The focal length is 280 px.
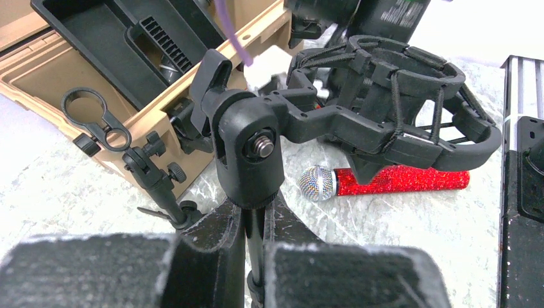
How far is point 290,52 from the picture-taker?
50.8cm

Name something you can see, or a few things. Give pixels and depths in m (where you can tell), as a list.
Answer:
- shock mount [385, 109]
- stand [247, 154]: 0.079 m

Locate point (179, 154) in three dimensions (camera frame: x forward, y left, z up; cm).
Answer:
(34.7, 11.4, 0.1)

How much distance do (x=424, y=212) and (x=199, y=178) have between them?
335mm

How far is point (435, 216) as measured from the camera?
1.244ft

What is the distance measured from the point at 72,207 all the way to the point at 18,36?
24.5cm

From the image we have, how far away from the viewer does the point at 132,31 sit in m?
0.414

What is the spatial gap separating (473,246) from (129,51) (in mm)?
560

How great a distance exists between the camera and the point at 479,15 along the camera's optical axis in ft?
1.794

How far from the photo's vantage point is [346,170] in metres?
0.385

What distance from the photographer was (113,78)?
365 millimetres

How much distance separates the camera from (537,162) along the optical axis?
15.58 inches

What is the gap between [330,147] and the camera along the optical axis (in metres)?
0.461

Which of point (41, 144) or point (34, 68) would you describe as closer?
point (34, 68)

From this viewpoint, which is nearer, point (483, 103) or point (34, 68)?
point (34, 68)

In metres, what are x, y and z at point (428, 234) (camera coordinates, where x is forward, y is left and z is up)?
(0.365, -0.209, -0.105)

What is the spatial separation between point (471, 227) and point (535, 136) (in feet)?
0.696

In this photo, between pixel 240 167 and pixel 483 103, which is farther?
pixel 483 103
